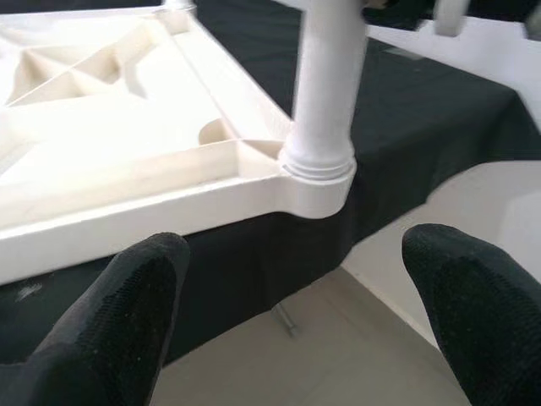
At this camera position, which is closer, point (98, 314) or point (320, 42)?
point (98, 314)

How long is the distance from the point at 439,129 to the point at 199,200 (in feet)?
1.10

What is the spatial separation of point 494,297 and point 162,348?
0.238 feet

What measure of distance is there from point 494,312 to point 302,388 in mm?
863

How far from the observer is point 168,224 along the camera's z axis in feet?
0.81

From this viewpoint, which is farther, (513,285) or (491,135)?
(491,135)

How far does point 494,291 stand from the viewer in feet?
0.23

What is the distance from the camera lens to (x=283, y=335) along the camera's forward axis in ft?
2.93

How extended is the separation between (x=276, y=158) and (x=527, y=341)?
238 mm

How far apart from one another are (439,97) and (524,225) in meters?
0.27

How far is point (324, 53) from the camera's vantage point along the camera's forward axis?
21.1 cm

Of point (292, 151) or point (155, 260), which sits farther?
point (292, 151)

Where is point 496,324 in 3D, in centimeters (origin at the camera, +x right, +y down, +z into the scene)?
(4.3, 2.4, 6.8)

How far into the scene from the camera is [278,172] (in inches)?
10.52

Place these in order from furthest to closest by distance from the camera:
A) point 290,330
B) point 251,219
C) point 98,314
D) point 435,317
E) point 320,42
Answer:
point 290,330 > point 251,219 > point 320,42 > point 435,317 > point 98,314

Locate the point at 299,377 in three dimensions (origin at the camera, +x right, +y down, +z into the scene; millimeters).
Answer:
(60, 423, 835)

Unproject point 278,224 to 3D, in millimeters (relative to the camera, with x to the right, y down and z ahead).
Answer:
(3, 19, 298)

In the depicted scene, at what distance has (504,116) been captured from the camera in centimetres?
49.7

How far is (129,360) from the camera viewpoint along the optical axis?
0.210 ft

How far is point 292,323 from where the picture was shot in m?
0.91

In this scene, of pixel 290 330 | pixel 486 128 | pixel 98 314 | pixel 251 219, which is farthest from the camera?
pixel 290 330

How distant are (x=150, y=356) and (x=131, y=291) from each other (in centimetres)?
1.5

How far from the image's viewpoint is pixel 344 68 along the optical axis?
0.710ft
